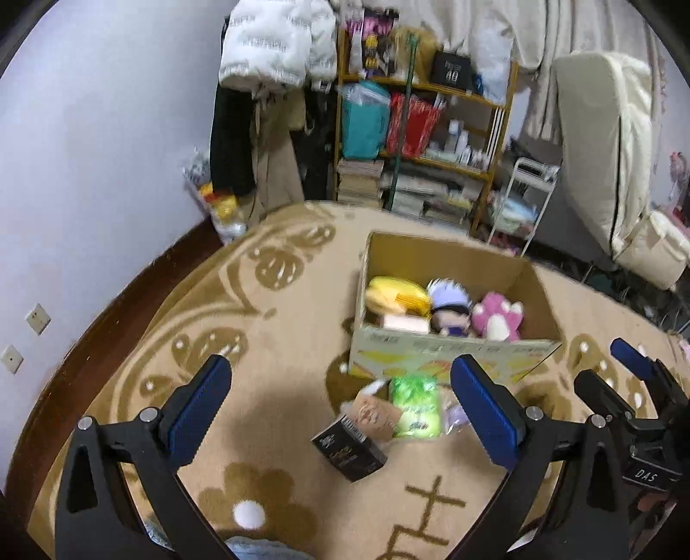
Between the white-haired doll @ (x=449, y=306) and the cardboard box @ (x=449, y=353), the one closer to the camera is the cardboard box.
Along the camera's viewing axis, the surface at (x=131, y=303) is 0.881m out.
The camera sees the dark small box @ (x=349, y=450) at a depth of 0.215m.
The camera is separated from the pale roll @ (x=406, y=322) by 0.269m.
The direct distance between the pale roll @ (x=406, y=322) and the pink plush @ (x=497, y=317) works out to 0.161m.
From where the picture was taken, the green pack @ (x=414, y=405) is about 0.257m away.
